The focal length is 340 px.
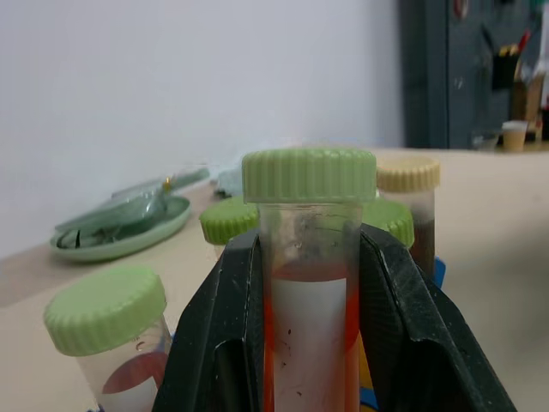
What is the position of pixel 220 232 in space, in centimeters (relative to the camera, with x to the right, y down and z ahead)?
(-2.5, 1.2, 15.4)

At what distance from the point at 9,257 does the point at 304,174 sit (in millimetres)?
596

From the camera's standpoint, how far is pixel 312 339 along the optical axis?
0.262 ft

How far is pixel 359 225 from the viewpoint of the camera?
8.3cm

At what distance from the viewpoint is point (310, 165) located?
70mm

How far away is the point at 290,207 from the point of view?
2.95 inches

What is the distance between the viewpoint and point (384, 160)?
0.191 metres

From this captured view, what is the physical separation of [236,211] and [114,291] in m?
0.066

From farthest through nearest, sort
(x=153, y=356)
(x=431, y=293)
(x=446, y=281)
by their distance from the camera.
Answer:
(x=446, y=281)
(x=153, y=356)
(x=431, y=293)

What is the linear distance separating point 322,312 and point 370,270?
15mm

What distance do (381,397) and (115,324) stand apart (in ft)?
0.257

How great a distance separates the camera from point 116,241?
45.0 centimetres

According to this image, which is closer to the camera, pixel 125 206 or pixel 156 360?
pixel 156 360

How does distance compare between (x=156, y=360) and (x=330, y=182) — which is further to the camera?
(x=156, y=360)

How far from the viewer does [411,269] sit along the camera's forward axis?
0.229ft

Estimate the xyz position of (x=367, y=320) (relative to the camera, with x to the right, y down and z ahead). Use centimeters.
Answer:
(2.1, 2.6, 7.8)

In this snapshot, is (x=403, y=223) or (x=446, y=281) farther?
(x=446, y=281)

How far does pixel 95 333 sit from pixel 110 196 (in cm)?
55.1

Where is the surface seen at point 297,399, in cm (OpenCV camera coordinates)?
(0.5, 4.8, 8.4)

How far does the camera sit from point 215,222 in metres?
0.155

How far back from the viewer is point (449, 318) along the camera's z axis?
6.0 cm

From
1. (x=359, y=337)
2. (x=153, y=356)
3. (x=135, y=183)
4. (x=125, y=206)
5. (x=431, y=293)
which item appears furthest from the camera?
(x=135, y=183)

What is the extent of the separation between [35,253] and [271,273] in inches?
21.62
